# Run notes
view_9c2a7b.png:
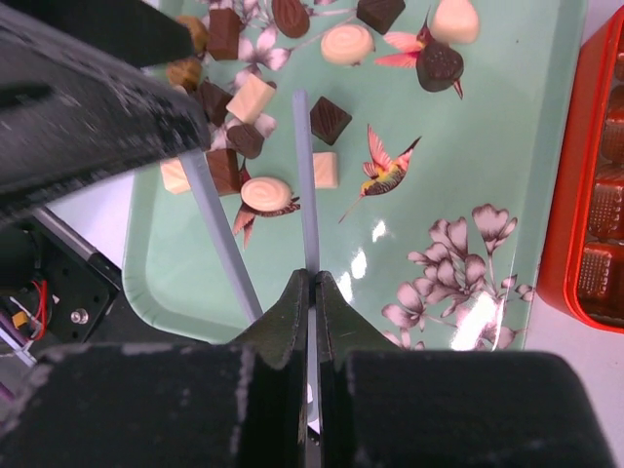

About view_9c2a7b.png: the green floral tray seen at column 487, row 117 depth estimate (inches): 10
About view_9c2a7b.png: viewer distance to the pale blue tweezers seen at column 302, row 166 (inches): 5
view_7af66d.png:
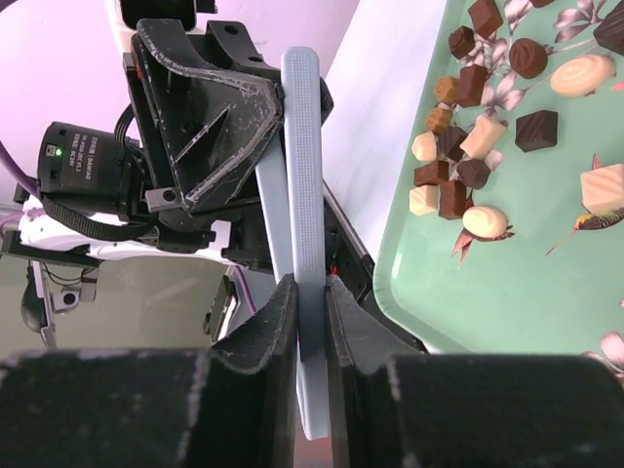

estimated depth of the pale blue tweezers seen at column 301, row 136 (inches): 5
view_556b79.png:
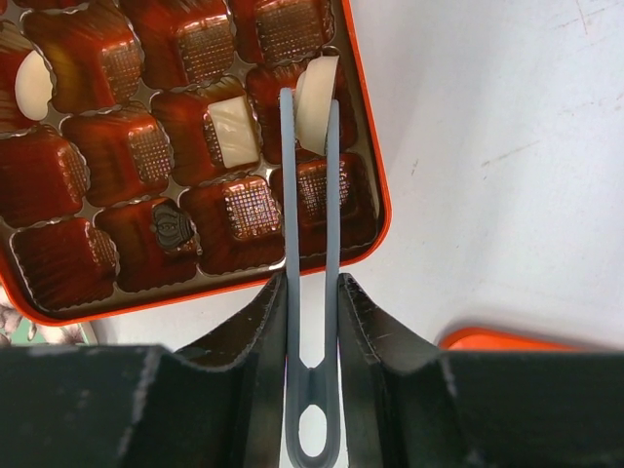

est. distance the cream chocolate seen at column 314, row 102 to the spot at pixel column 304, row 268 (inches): 3
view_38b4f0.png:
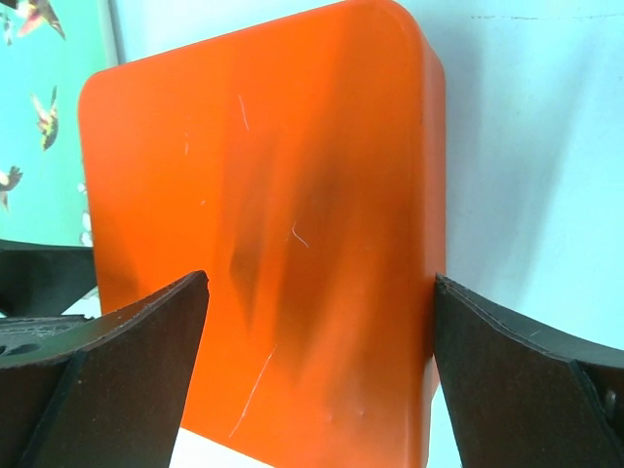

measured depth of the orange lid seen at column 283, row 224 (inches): 6
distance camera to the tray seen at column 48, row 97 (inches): 13
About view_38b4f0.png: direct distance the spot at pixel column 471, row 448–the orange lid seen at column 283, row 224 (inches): 4
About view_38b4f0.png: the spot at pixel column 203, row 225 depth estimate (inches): 7
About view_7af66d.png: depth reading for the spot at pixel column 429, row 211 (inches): 15
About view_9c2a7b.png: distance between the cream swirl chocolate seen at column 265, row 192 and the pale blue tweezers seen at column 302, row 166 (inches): 6
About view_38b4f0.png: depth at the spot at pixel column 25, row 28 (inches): 13
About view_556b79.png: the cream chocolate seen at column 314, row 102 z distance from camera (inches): 6
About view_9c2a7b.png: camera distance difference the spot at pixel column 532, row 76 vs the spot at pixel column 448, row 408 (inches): 9
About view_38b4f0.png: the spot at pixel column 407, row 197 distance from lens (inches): 5
